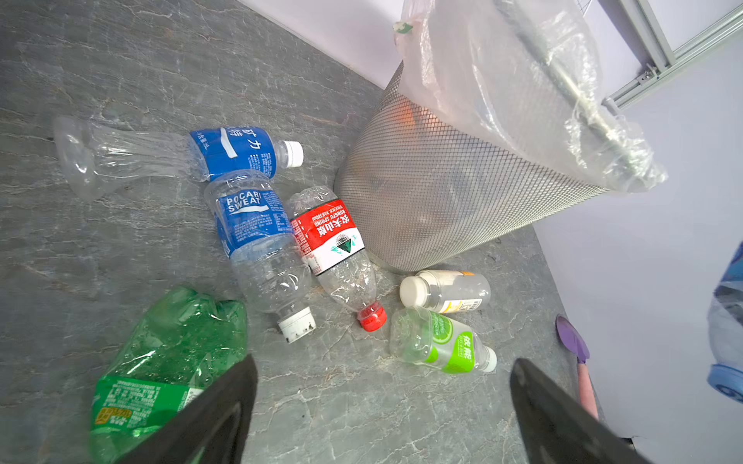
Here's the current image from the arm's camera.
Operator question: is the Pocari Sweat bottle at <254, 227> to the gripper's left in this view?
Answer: yes
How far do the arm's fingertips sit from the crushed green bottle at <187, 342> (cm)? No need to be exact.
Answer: The fingertips are 18 cm from the crushed green bottle at <187, 342>.
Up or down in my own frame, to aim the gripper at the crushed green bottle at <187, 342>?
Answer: In the gripper's frame, pointing straight at the crushed green bottle at <187, 342> requires the gripper to move down.
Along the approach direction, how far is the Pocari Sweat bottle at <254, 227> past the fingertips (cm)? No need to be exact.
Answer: About 16 cm along the axis.
